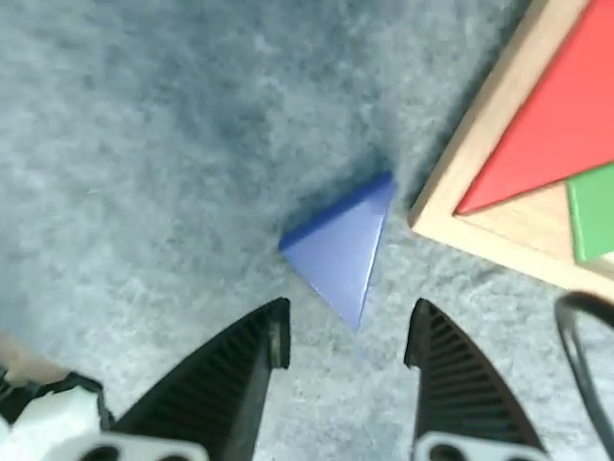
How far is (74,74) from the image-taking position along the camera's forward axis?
0.127 metres

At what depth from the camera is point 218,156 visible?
0.139m

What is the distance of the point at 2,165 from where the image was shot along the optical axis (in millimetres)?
142

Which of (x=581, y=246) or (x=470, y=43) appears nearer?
(x=470, y=43)

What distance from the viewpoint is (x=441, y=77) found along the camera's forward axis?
0.414ft

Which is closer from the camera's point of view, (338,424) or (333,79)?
(333,79)

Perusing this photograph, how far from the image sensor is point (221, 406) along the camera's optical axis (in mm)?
86

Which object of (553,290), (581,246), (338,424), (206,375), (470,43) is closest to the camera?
(206,375)

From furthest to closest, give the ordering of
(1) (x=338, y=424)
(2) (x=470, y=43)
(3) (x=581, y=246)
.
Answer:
(1) (x=338, y=424) → (3) (x=581, y=246) → (2) (x=470, y=43)

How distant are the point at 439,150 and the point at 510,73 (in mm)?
30

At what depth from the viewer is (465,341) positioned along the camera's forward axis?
0.104 m

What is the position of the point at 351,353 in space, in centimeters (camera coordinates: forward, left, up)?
(18.4, -1.5, -5.2)

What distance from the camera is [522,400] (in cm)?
19.8

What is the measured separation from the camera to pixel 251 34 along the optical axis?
0.121m

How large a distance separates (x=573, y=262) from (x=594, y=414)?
101 mm

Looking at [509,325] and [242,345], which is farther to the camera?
[509,325]

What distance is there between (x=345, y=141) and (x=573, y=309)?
0.376 ft

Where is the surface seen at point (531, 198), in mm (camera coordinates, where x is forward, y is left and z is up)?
(136, -67, 10)

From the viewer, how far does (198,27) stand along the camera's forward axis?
12.0 cm

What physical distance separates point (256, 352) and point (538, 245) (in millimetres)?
102

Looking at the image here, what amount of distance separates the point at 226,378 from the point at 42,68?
0.105 meters

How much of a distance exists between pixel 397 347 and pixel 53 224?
0.458ft

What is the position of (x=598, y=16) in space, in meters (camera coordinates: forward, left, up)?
(0.109, -0.071, 0.054)
